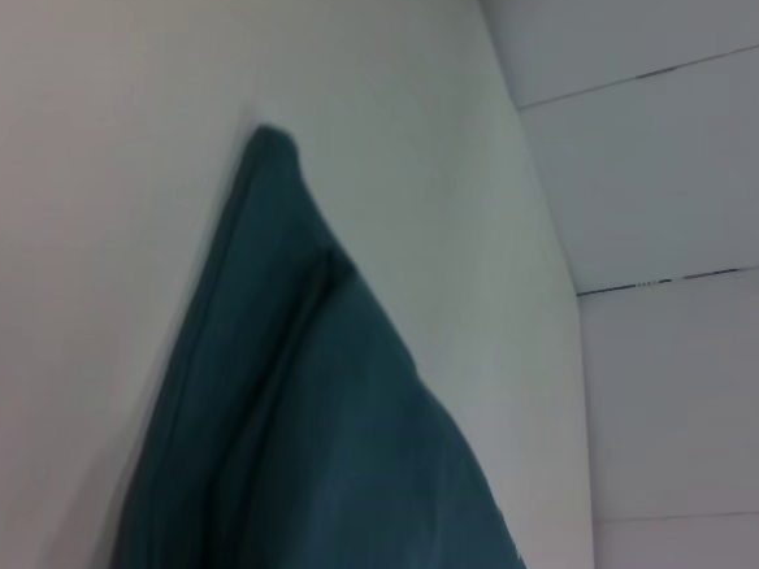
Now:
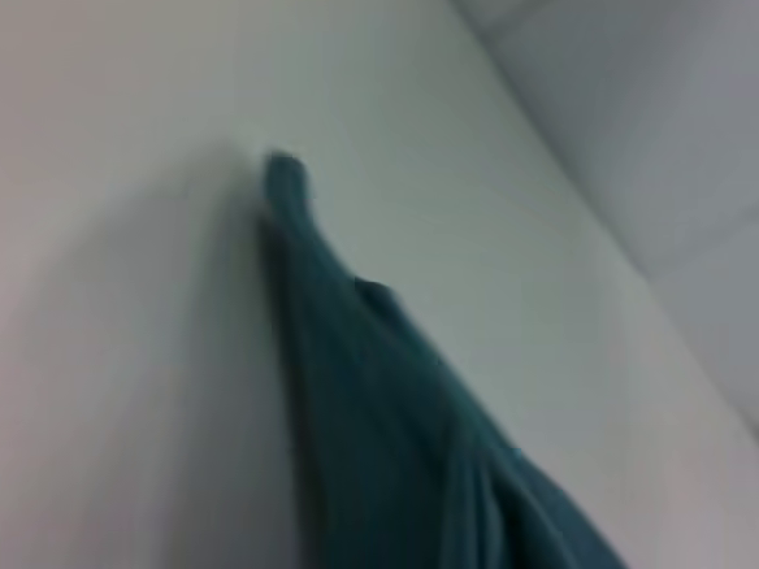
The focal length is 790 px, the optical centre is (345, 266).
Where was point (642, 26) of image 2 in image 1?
out of view
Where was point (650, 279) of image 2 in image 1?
[516, 108]
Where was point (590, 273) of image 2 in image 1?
[456, 82]
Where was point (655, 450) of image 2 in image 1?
[460, 267]
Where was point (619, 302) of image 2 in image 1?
[476, 120]
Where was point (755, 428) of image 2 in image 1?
[565, 270]
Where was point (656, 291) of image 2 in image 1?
[518, 121]
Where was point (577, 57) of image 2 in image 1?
out of view
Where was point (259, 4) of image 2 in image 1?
out of view
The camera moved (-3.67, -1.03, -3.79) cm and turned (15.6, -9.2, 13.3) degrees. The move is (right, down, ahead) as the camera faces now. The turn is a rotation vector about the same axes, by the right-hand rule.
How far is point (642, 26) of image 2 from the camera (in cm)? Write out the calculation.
In image 1: out of view, so can't triangulate
Estimated depth ≈ 87.4 cm
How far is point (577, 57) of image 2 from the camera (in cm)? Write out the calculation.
In image 1: out of view, so can't triangulate
Estimated depth ≈ 90.7 cm
